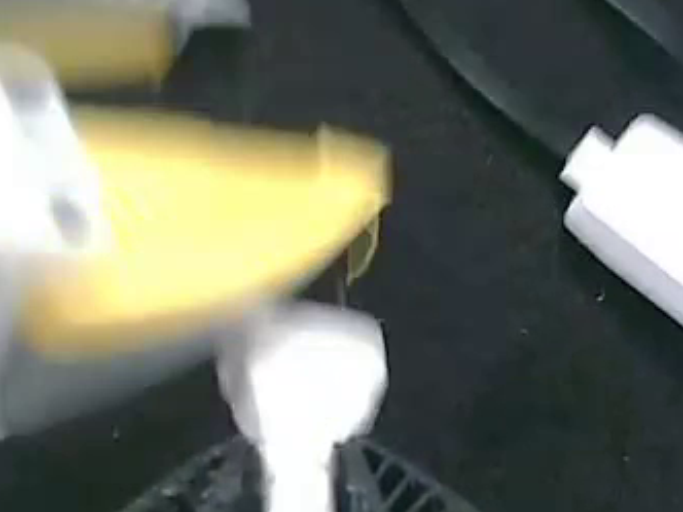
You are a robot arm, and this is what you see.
From the viewpoint of this photo, the point at (x=564, y=303) is 24 cm away.
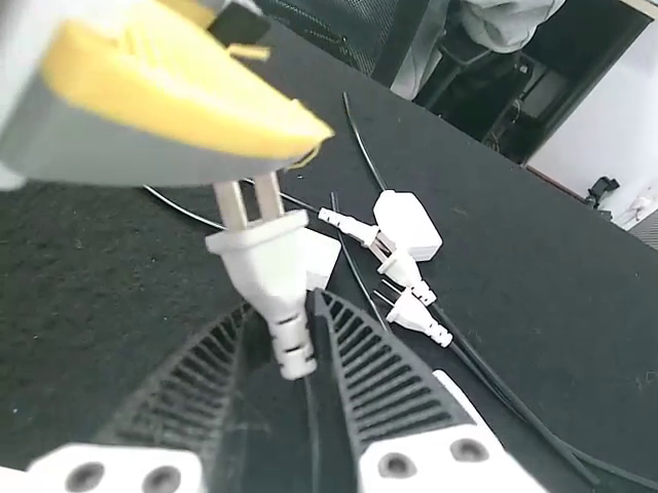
From the viewpoint of this photo, the point at (x=626, y=262) is 38 cm away.
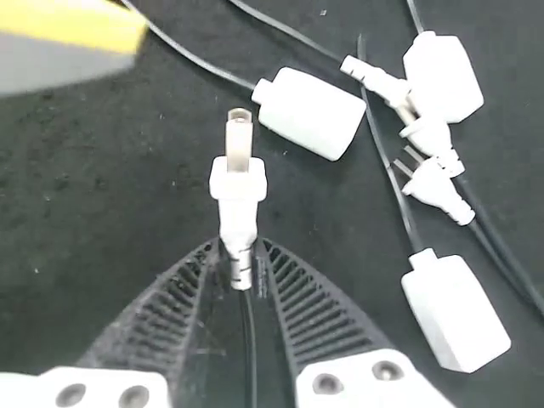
From the viewpoint of this photo, the point at (x=121, y=271) is 17 cm away.
